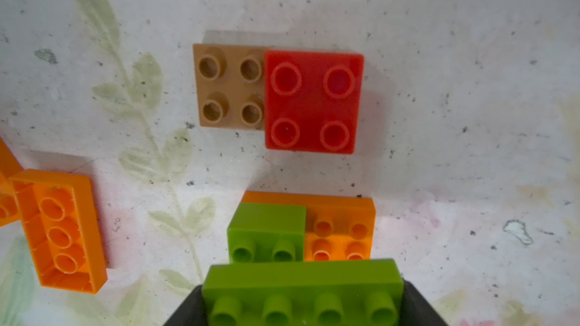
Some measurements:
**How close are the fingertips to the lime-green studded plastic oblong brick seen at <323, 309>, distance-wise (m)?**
0.017

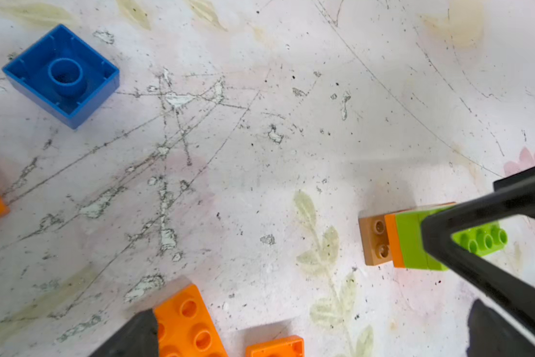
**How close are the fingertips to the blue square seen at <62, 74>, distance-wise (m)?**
0.158

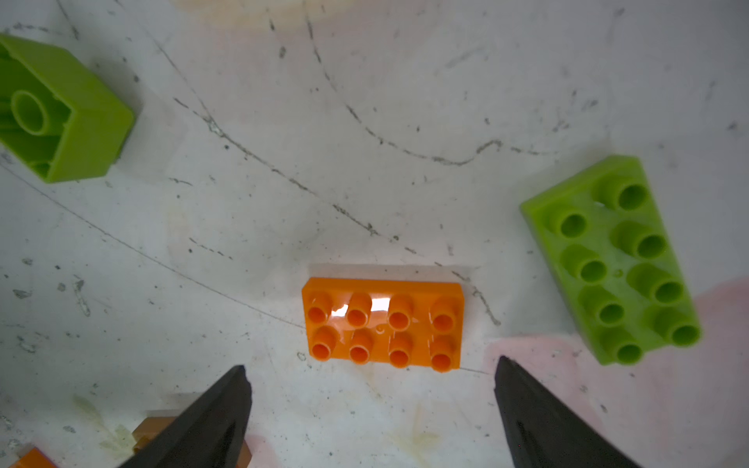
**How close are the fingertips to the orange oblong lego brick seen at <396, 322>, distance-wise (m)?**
0.020

